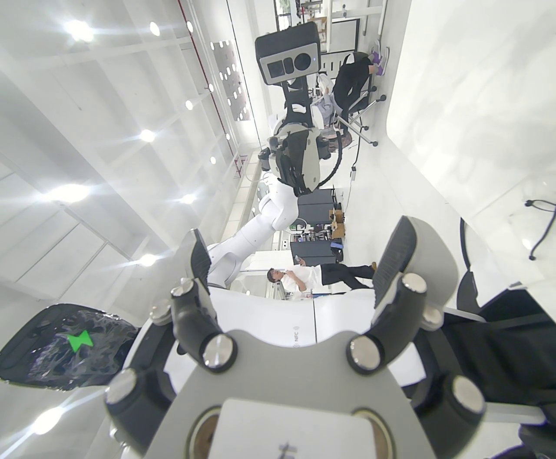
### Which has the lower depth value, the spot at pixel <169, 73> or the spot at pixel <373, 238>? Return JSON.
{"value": "spot at pixel <373, 238>"}

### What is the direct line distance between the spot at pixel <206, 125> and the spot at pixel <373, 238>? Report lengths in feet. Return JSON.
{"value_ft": 18}

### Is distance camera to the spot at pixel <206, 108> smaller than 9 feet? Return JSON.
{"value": false}

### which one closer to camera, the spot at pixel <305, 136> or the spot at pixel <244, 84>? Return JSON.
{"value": "spot at pixel <305, 136>"}

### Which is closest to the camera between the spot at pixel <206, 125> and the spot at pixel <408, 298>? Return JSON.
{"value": "spot at pixel <408, 298>"}

